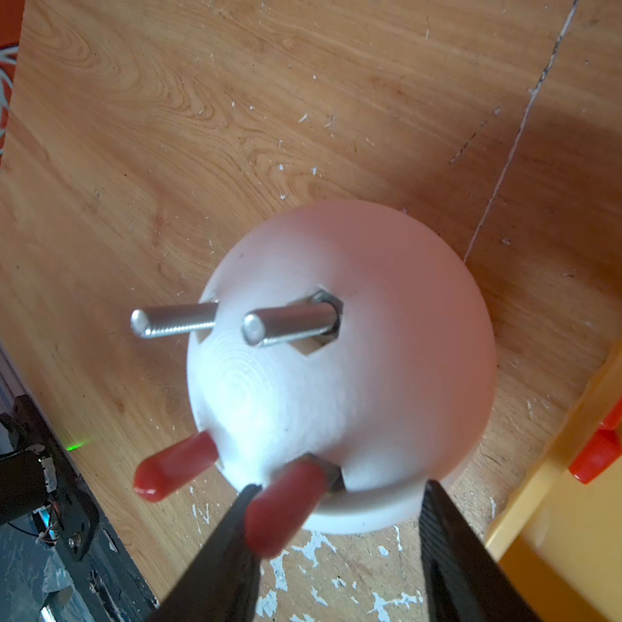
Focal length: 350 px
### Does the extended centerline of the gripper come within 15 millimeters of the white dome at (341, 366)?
no

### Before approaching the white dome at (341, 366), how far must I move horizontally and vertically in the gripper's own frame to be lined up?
left: 0.001 meters and up: 0.034 meters

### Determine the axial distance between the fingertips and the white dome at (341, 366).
0.012 meters

